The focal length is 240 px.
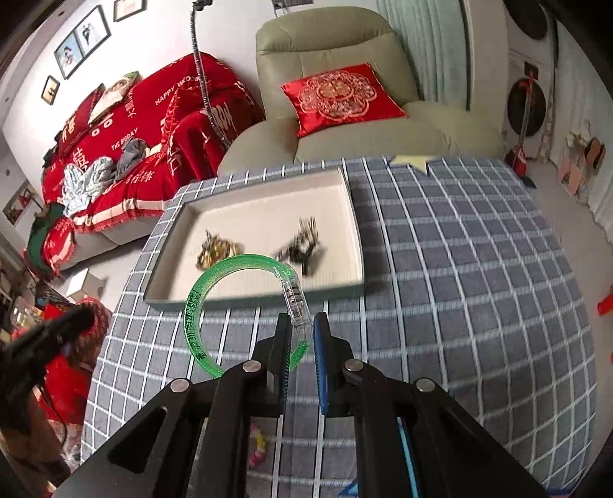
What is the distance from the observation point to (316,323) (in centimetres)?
11.0

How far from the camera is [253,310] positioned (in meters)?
0.267

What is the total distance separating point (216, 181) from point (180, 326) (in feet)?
1.075

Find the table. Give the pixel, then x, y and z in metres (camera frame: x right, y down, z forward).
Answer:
(478, 245), at (0.234, -0.022, 0.244)

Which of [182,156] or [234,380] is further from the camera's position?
[182,156]

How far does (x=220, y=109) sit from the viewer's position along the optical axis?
915mm

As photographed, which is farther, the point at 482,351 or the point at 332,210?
the point at 332,210

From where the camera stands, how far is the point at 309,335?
0.127 metres

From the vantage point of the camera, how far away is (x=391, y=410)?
5.4 cm

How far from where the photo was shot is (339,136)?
66.9 centimetres

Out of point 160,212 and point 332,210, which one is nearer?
point 332,210

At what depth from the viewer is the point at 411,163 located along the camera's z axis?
1.218 ft

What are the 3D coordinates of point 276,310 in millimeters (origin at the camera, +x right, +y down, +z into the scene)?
(-27, 54, 262)

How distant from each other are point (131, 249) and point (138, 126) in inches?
34.74

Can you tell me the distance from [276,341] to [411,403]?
0.058 metres

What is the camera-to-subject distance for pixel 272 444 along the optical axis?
0.173m

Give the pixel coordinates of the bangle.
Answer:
(199, 302)

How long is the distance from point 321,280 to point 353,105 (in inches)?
29.36

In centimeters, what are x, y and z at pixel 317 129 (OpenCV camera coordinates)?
(6.0, -46.6, 73.8)
